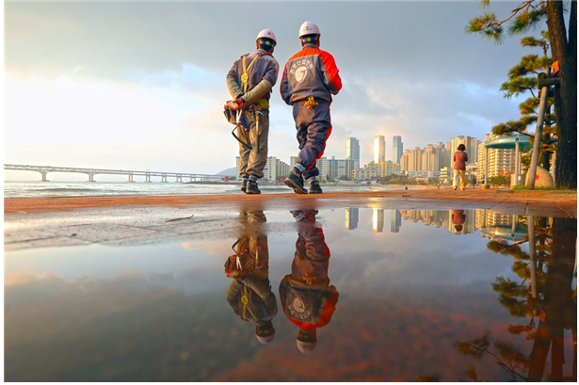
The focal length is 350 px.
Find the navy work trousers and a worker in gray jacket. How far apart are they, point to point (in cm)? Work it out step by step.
Navy work trousers: pixel (312, 135), depth: about 372.5 cm
Worker in gray jacket: pixel (252, 106), depth: about 388.6 cm
Difference in the image plane: about 72.9 cm
Depth difference = 388.6 - 372.5 = 16.1 cm
Straight-line distance = sqrt(difference in the image plane^2 + depth difference^2) = sqrt(72.9^2 + 16.1^2) = 74.7 cm
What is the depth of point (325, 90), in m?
3.678
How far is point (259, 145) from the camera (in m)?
3.910
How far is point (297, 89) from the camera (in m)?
3.728
